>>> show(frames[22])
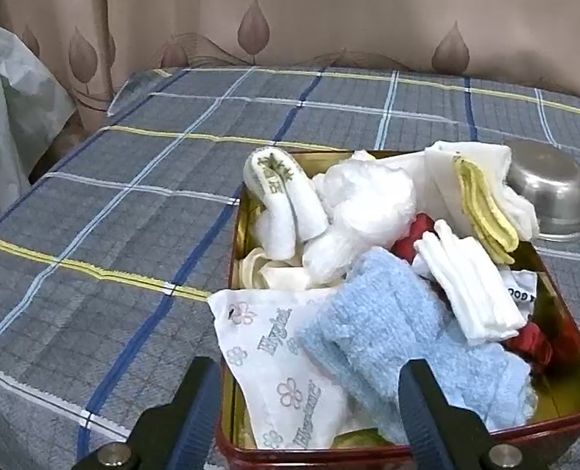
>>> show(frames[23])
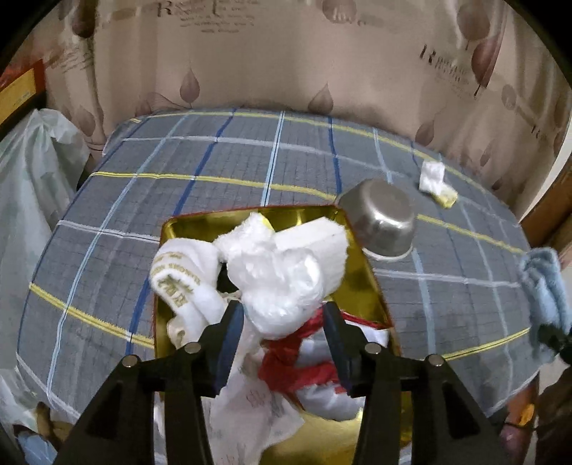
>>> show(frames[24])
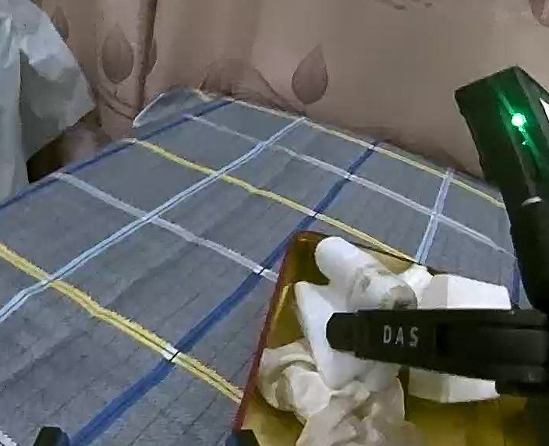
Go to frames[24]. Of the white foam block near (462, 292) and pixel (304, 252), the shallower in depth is the white foam block near (462, 292).
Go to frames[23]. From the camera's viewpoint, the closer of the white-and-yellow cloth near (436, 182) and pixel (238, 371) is pixel (238, 371).
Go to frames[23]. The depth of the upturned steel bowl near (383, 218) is 23.3 centimetres.
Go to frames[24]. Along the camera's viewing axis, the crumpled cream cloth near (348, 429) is 21.2 centimetres out.
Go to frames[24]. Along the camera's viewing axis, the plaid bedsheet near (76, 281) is 29.7 centimetres out.
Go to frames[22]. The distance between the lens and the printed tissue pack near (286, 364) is 19.1 centimetres.
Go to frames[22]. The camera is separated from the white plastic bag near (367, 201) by 24.4 centimetres.
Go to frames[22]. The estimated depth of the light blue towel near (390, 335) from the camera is 18.5 centimetres.
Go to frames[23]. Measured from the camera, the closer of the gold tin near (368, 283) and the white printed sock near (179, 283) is the white printed sock.
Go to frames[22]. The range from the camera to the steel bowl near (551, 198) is 32.6 centimetres.
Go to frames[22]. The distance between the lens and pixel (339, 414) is 19.5 centimetres.
